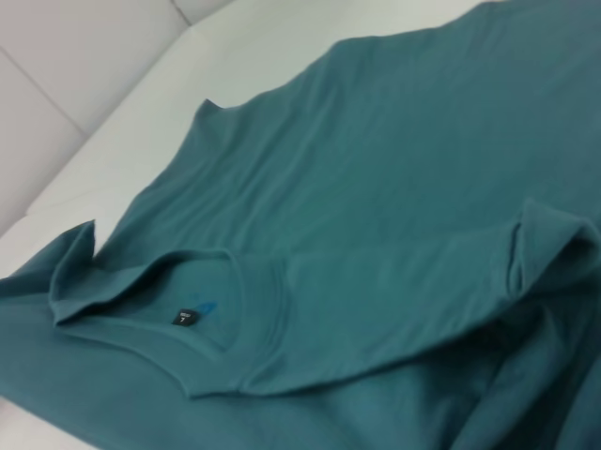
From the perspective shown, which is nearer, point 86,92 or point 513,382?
point 513,382

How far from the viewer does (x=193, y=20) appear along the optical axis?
4.117 feet

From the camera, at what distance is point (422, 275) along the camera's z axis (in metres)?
0.302

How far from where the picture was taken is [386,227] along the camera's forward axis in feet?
1.161

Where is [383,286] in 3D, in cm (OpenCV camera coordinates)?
(4.3, 3.2, 31.3)

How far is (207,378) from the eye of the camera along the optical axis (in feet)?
1.088

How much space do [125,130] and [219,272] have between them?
0.598m

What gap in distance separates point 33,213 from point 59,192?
2.05 inches

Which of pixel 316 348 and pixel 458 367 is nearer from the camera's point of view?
pixel 458 367

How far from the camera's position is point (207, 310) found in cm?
39.8

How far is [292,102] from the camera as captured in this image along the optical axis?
58.9 cm

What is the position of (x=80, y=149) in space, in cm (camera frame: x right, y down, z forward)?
(-40.9, -14.2, 104.0)

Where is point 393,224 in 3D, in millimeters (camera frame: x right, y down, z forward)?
(54, -2, 352)

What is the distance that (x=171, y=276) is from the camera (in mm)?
464

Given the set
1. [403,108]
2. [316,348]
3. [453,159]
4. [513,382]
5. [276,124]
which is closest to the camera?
[513,382]

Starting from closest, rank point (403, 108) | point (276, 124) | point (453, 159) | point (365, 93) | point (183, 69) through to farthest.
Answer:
point (453, 159) < point (403, 108) < point (365, 93) < point (276, 124) < point (183, 69)

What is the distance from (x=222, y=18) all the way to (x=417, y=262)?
95.7 centimetres

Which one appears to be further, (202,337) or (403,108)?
(403,108)

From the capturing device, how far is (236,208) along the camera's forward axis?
1.592ft

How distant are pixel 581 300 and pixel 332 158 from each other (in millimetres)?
240

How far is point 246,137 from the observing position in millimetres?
595

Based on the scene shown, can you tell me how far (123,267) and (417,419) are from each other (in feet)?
1.169

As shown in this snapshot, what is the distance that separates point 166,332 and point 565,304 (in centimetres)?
25.6
